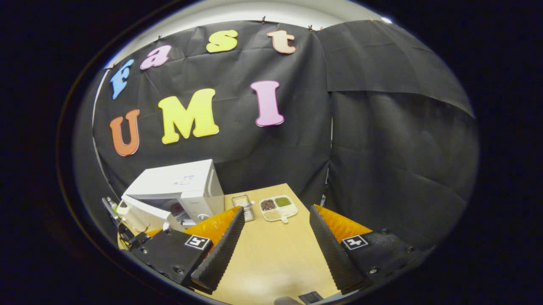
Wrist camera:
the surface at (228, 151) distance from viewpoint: 761 millimeters.
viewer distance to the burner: Not found.
